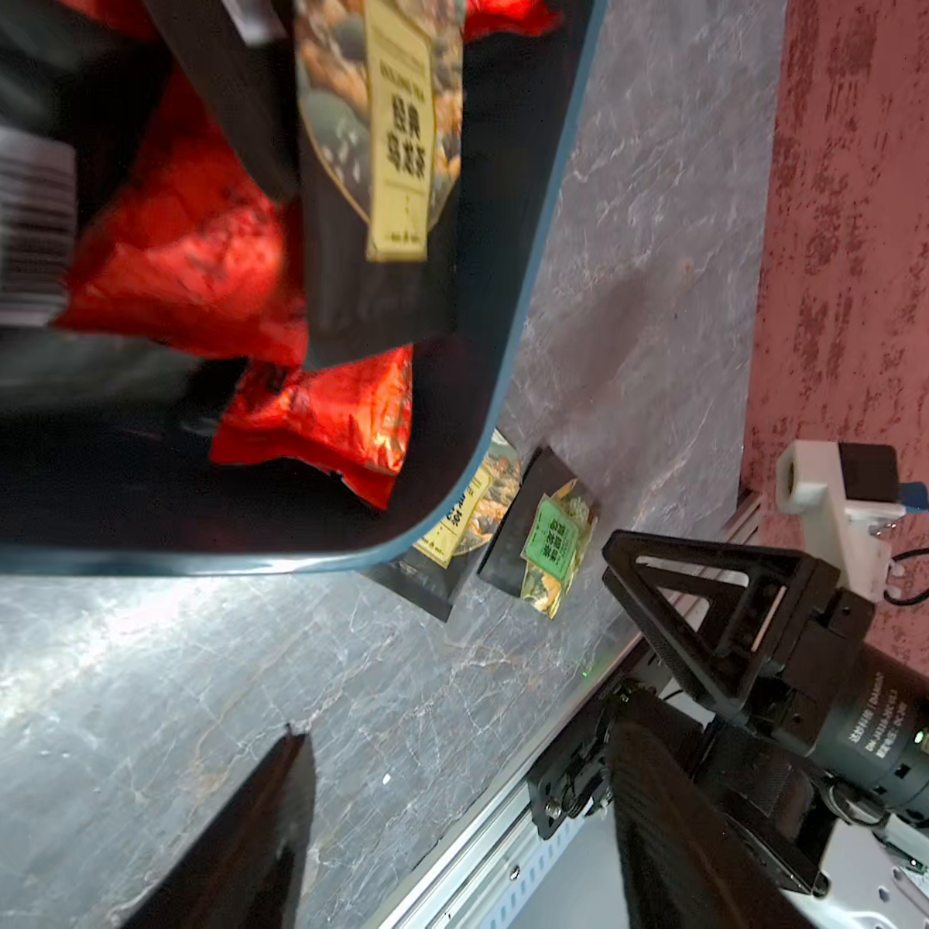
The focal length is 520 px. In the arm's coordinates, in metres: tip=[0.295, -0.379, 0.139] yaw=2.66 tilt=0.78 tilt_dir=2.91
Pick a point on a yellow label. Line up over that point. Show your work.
Yellow label: pixel (399, 46)
Where the gripper would land: (215, 536)
Offset right in the image: about 0.033 m
Offset up in the image: about 0.127 m
Image right, in the arm's axes = (cos(yaw), sin(yaw)) = (cos(2.66), sin(2.66)) = (-0.886, 0.463)
Image up, in the arm's axes = (-sin(yaw), cos(yaw)) = (-0.463, -0.886)
Move = offset right * image right + offset up * image up = 0.033 * (-0.886, 0.463) + 0.127 * (-0.463, -0.886) = (-0.088, -0.097) m
Target = tip + move = (0.295, -0.379) + (-0.088, -0.097) = (0.207, -0.476) m
Distance to move = sqrt((-0.088)^2 + (-0.097)^2) = 0.131 m
Lined up already (within 0.02 m)? 0.131 >= 0.02, so no
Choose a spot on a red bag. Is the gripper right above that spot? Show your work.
Red bag: pixel (332, 417)
Where the gripper would land: (215, 536)
Offset right in the image: about 0.021 m
Offset up in the image: about 0.044 m
Image right, in the arm's axes = (cos(yaw), sin(yaw)) = (cos(2.66), sin(2.66)) = (-0.886, 0.463)
Image up, in the arm's axes = (-sin(yaw), cos(yaw)) = (-0.463, -0.886)
Move = offset right * image right + offset up * image up = 0.021 * (-0.886, 0.463) + 0.044 * (-0.463, -0.886) = (-0.039, -0.029) m
Target = tip + move = (0.295, -0.379) + (-0.039, -0.029) = (0.256, -0.408) m
Distance to move = sqrt((-0.039)^2 + (-0.029)^2) = 0.049 m
Lined up (within 0.02 m)? 0.049 >= 0.02, so no
